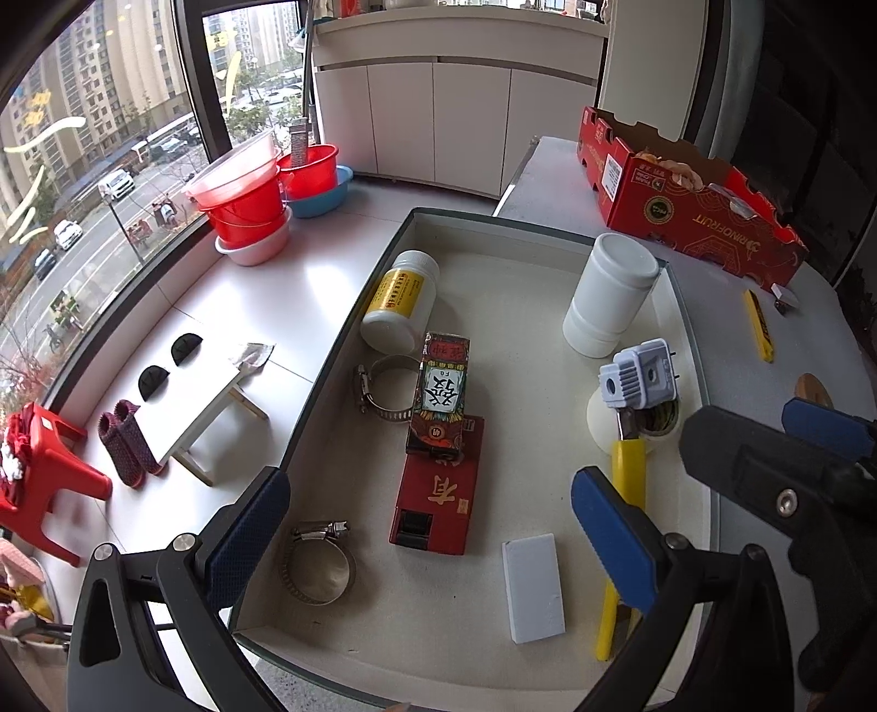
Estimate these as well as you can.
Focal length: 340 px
Which side of the grey plug adapter, right or left in the camera view, faces away from the yellow-label bottle located at column 400, row 302? Answer in JSON. -> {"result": "right"}
Suppose a half-photo thumbnail must exclude the white jar. Which half, right or left, should it show? Answer in JSON. -> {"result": "left"}
Which direction, left or right from the camera's perspective, does the yellow-label bottle located at column 400, row 302 travel if someone pushes it directly away from the white block located at column 533, row 586? Answer in JSON. -> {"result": "left"}
Viewing this photo on a small screen that starts at the top and scrolls down, which of the white block located at column 533, row 586 or the white jar comes into view first? Answer in JSON. -> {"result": "the white jar"}
